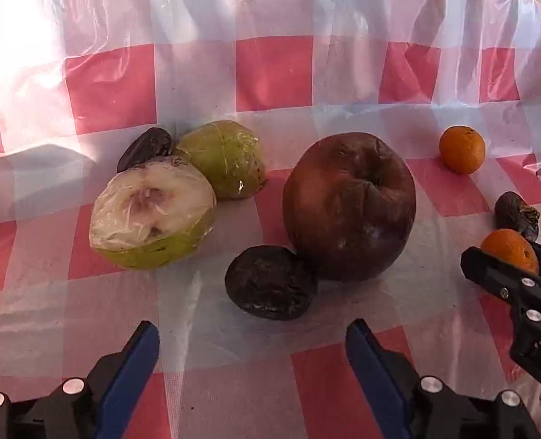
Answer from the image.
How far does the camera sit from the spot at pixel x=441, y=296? 14.0 cm
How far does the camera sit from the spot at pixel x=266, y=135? 20.8 cm
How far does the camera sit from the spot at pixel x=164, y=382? 11.2 cm
